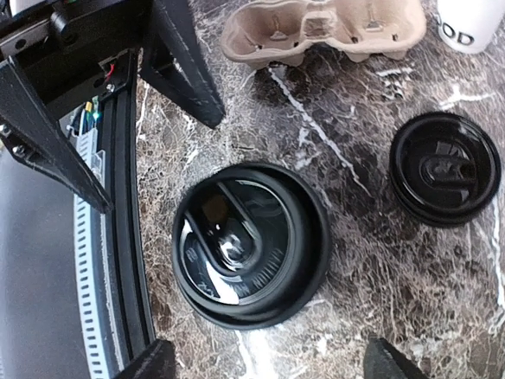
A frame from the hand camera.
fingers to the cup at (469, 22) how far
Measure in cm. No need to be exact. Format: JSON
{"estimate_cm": 32}
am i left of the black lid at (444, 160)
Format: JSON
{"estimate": true}
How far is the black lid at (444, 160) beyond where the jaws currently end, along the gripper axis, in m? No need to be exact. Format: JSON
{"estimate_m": 0.14}
